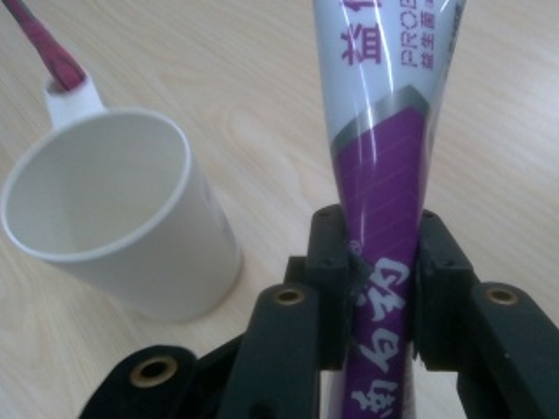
the cup width across (metres):
0.076
the tube distance from viewpoint (metres):
0.078
the cup depth (from camera) (metres):
0.210
